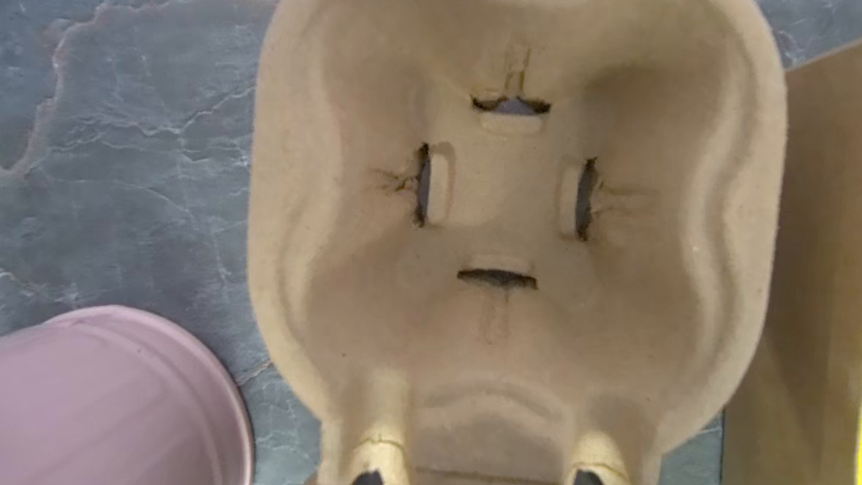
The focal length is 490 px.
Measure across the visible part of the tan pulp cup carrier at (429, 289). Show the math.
True size: about 9.5 cm
Edge pixels: (250, 278), (764, 311)
Apparent size = sqrt((764 - 250)^2 + (311 - 278)^2) = 515 px
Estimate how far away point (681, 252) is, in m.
0.096
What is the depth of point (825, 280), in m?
0.106
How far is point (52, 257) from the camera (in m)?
0.159
